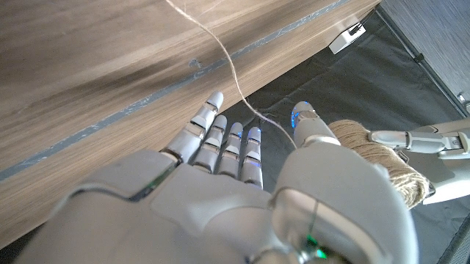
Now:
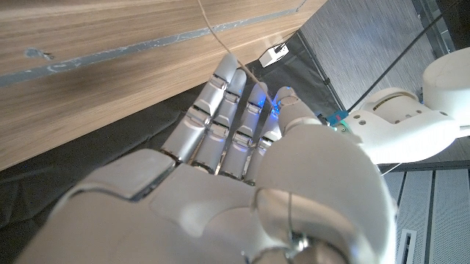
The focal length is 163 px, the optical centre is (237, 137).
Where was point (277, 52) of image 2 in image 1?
[353, 33]
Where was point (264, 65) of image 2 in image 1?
[335, 51]
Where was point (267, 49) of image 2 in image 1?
[340, 33]
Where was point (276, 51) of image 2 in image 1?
[351, 33]
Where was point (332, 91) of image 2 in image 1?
[427, 69]
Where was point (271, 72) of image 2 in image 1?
[343, 57]
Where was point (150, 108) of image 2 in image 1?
[232, 108]
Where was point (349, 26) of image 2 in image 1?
out of view
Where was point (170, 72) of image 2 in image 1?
[257, 70]
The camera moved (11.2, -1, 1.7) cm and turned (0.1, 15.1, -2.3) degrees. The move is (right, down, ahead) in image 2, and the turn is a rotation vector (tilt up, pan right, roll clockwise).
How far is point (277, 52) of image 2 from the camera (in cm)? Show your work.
Same point in image 1: (353, 33)
Lens distortion: small, but non-square pixels can throw off triangulation
Depth ≈ 75.6 cm
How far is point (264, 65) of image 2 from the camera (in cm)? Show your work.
Same point in image 1: (335, 51)
Lens distortion: small, but non-square pixels can throw off triangulation
Depth ≈ 79.3 cm
